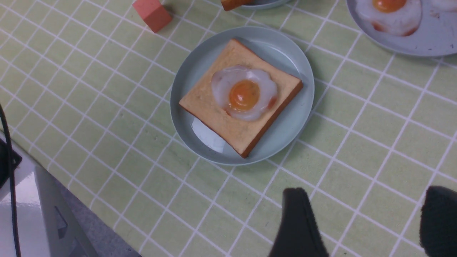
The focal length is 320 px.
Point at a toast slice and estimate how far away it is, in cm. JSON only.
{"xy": [241, 133], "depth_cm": 39.2}
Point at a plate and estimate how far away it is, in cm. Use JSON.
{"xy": [272, 45], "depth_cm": 43.0}
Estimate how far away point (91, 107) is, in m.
0.484
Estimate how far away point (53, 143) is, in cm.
48.2
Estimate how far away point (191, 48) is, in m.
0.468
